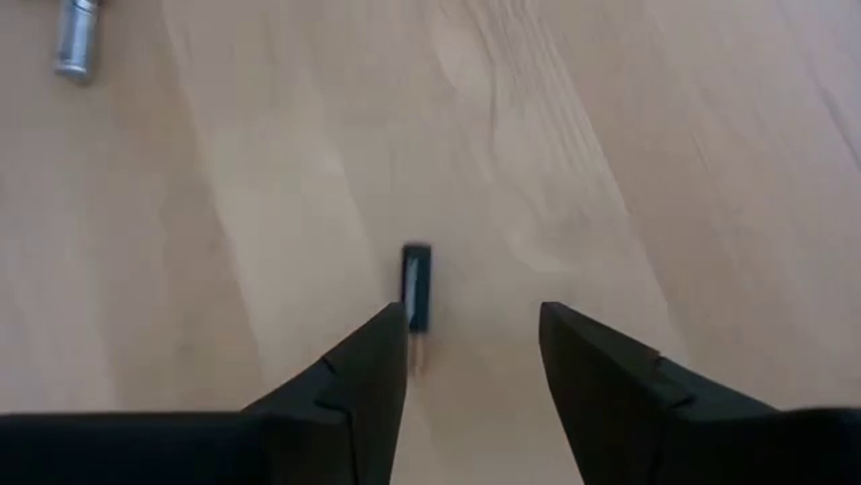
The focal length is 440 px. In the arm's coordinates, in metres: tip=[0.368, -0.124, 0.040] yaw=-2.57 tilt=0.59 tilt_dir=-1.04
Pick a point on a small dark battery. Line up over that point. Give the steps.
Small dark battery: pixel (419, 286)
Where the gripper would land: (460, 326)
Error right in the picture ~ -0.015 m
Error up in the picture ~ 0.014 m
Picture right, in the arm's axes = (cos(yaw), sin(yaw)) = (cos(-2.57), sin(-2.57)) = (-0.841, -0.541)
Picture up, in the arm's axes = (-sin(yaw), cos(yaw)) = (0.541, -0.841)
Move = error right * picture right + error up * picture up = -0.015 * (-0.841, -0.541) + 0.014 * (0.541, -0.841) = (0.020, -0.004) m
Goal = tip + move = (0.368, -0.124) + (0.020, -0.004) = (0.388, -0.128) m
Length of the move = sqrt(0.020**2 + (-0.004)**2) = 0.02040 m
Lined up before moving (within 0.02 m)? 0.02040 >= 0.02, so no
